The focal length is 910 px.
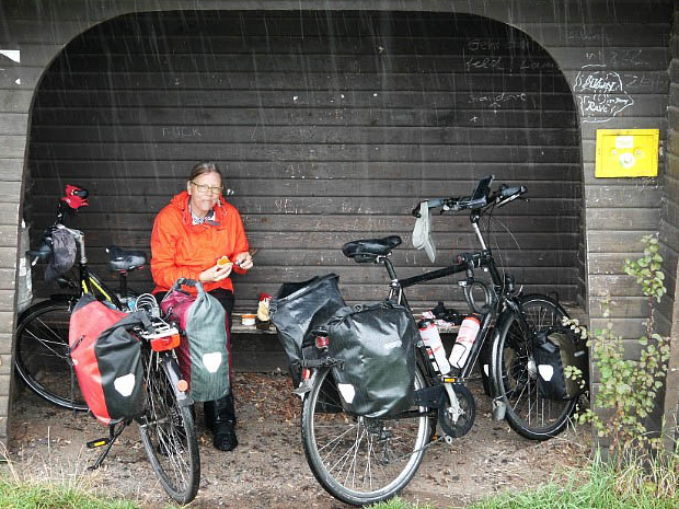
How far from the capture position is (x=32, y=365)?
6.22 metres

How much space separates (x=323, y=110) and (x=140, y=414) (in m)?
2.50

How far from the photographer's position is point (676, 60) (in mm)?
4546

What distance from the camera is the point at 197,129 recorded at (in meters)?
6.11

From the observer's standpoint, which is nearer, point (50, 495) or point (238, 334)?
point (50, 495)

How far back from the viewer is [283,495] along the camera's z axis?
15.7 feet

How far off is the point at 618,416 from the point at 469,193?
6.54 feet

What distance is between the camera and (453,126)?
615 cm

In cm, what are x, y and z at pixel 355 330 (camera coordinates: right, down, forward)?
(7, 36, 437)

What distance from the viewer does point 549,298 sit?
18.6 feet

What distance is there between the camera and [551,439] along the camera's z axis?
5.36 meters

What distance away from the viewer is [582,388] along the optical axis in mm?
5217

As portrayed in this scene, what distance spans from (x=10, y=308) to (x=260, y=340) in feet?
6.76

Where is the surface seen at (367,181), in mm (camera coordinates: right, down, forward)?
(188, -500, 6206)

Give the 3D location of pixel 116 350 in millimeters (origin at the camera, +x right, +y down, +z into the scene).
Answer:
(-1072, 462, 4387)

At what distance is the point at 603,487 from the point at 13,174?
3358mm

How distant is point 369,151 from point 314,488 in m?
2.34

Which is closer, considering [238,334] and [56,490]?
[56,490]

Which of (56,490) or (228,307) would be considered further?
(228,307)

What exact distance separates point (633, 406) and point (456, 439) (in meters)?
1.00

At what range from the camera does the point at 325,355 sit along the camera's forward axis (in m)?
4.55
